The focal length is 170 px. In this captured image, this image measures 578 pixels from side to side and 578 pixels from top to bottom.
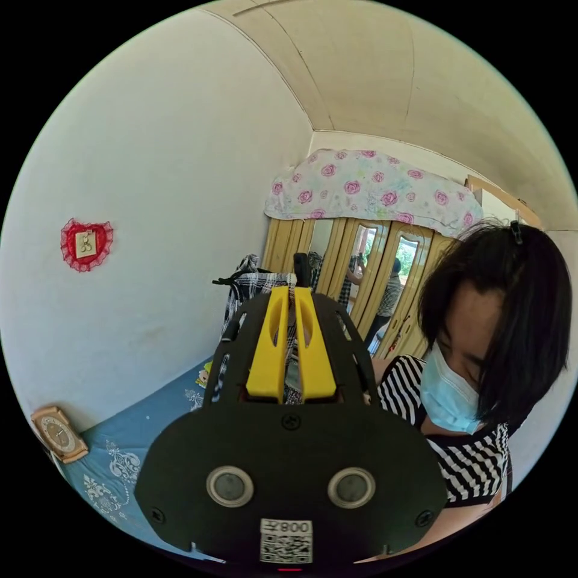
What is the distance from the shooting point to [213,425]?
0.044m

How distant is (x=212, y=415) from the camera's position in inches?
1.85

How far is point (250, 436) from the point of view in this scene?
0.042 metres

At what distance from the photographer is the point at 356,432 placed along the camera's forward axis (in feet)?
0.139

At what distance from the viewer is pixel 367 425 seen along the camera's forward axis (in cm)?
4.4

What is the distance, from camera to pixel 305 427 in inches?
1.79

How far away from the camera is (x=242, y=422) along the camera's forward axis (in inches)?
1.81

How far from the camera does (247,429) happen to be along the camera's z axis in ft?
0.145

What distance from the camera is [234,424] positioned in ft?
0.149
